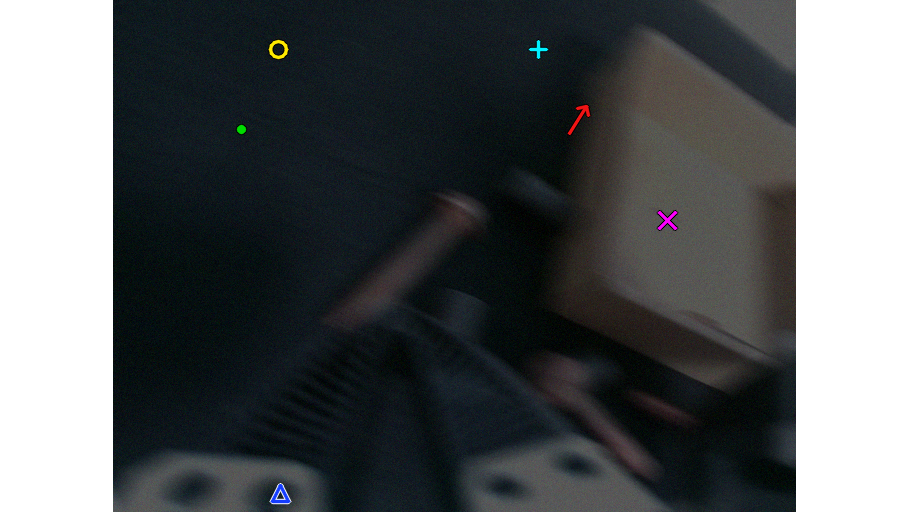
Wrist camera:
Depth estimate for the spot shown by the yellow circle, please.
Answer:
21.3 centimeters
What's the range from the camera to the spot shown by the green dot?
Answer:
18.8 centimeters
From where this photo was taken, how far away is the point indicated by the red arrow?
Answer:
27.8 centimeters
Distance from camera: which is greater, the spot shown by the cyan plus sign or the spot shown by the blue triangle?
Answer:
the spot shown by the cyan plus sign
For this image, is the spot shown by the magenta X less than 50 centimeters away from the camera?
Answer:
yes
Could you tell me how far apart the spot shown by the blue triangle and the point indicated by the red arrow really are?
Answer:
25.9 centimeters
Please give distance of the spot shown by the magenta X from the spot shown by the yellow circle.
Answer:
21.9 centimeters
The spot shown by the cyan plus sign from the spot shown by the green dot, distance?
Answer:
17.5 centimeters
